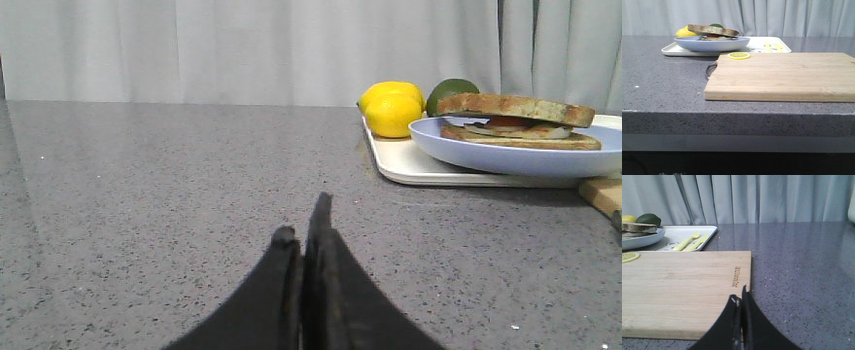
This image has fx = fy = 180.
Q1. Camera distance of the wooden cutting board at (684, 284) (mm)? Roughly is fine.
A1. Roughly 289 millimetres.

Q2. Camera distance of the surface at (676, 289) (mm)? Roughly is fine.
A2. Roughly 277 millimetres.

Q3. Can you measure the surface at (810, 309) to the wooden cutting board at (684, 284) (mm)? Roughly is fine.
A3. Roughly 192 millimetres.

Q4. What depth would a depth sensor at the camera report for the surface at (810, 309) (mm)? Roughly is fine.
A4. Roughly 246 millimetres.

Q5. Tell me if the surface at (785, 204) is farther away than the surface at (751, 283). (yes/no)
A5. Yes.

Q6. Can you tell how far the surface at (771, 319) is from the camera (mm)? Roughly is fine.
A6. Roughly 232 millimetres.

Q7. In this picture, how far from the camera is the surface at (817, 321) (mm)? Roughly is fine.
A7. Roughly 225 millimetres.

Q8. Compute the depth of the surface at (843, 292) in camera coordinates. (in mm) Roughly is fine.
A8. Roughly 279 millimetres.

